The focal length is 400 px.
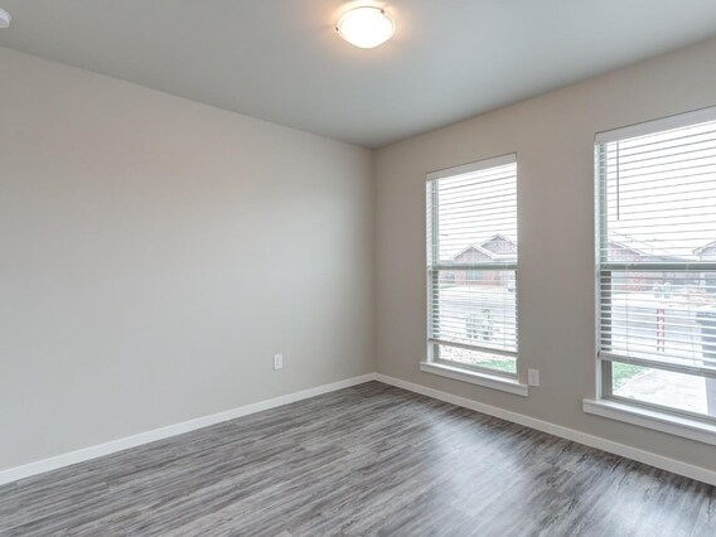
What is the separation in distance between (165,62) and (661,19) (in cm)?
285

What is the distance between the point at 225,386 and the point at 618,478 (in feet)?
9.30

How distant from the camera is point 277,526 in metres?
1.99

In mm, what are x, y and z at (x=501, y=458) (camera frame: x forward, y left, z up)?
(2601, -936, -1239)

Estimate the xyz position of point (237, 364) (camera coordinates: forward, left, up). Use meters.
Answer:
(3.43, 1.01, -0.81)

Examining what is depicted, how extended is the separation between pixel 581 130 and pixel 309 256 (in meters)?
2.50

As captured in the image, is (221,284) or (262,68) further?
(221,284)

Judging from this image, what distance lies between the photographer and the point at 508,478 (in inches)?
92.6

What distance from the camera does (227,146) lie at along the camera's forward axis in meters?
3.37

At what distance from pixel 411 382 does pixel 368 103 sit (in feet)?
8.75

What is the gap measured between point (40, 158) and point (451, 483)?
317 cm

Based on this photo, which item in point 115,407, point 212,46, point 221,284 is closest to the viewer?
point 212,46

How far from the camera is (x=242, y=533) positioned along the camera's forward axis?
194 centimetres

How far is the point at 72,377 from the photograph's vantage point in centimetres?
267

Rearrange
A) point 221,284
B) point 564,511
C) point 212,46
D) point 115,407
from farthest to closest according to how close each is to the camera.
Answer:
point 221,284, point 115,407, point 212,46, point 564,511

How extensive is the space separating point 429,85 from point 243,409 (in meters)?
2.97

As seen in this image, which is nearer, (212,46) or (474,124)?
(212,46)

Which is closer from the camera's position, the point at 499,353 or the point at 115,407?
the point at 115,407

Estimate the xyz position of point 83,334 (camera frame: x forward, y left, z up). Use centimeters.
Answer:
(271, 180, -43)

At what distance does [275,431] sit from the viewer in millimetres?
3110

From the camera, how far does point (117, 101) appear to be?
112 inches

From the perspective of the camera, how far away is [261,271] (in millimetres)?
3595

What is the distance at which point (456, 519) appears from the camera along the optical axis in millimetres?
1994
